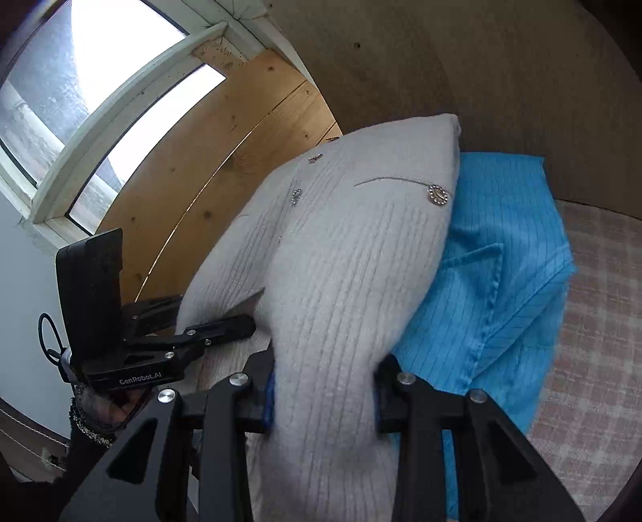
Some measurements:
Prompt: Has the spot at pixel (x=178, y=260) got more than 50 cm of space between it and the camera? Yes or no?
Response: no

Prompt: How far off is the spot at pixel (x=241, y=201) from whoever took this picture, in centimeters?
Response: about 30.7 cm

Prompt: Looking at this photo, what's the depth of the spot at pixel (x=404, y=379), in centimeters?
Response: about 7.9 cm

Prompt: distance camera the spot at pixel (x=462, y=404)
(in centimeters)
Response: about 6.5 cm

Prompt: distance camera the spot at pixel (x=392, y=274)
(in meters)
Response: about 0.101 m

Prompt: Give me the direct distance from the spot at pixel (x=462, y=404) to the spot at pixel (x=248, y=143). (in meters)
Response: about 0.357 m

